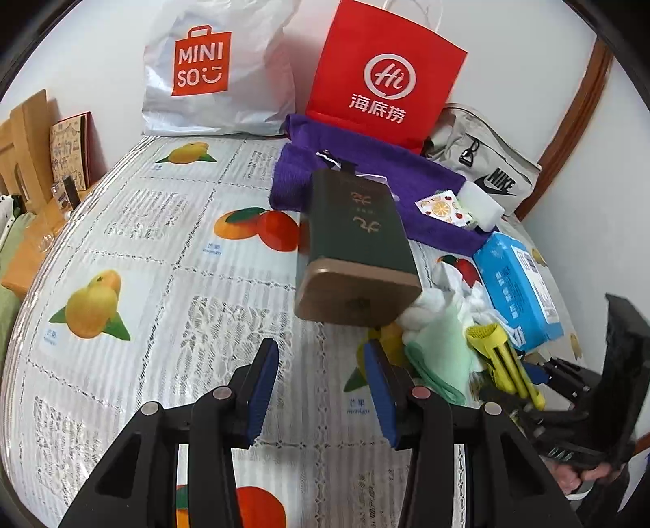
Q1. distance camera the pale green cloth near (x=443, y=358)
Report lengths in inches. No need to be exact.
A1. 7in

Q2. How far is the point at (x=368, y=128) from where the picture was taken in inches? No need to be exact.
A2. 14in

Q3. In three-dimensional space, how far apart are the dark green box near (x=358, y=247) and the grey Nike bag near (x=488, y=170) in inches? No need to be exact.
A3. 18in

